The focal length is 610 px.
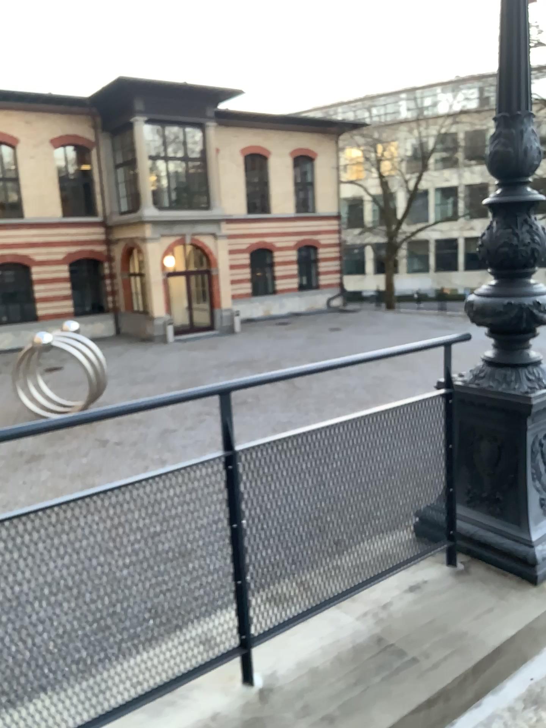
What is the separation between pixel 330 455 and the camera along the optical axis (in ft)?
7.09

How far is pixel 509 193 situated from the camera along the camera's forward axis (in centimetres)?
252

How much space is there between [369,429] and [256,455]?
0.52 meters

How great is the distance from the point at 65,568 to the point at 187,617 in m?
0.45

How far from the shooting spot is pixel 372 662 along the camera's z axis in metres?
2.07

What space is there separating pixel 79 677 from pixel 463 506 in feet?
5.71

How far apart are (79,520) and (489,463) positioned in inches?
70.0

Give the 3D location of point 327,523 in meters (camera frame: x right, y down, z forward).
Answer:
(0.20, 0.60, 2.19)

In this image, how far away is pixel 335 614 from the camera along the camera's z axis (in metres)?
2.33

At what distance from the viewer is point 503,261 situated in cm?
256

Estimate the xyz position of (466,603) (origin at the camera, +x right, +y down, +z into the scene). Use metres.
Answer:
(0.76, 0.96, 2.38)

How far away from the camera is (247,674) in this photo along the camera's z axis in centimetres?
197

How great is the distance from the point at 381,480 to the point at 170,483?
3.00 feet

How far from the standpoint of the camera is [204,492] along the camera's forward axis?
1.86m

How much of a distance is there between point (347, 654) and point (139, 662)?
0.73 meters

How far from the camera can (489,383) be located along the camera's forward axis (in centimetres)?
260

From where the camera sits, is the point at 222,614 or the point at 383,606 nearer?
the point at 222,614

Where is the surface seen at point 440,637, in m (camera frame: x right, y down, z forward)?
(0.60, 1.01, 2.19)

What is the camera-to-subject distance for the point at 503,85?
2.45 m
